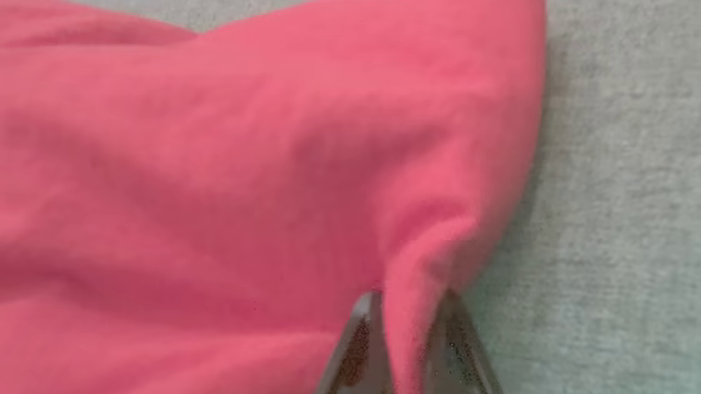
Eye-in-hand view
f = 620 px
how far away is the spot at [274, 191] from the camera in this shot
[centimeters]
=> 10.2
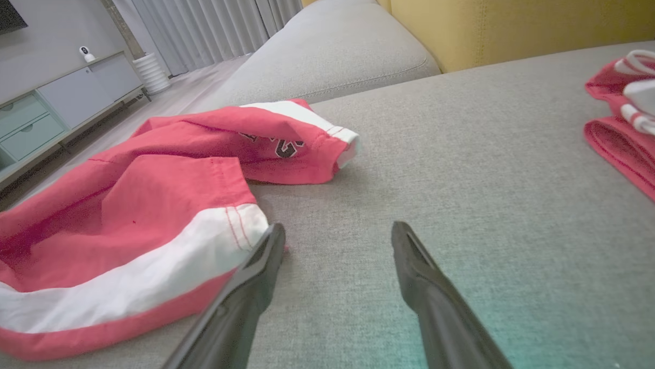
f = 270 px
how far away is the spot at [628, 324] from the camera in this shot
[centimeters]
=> 8.6
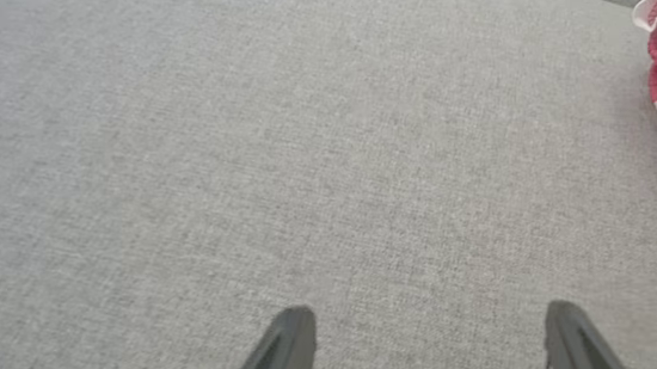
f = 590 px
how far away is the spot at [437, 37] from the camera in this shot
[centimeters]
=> 29.4
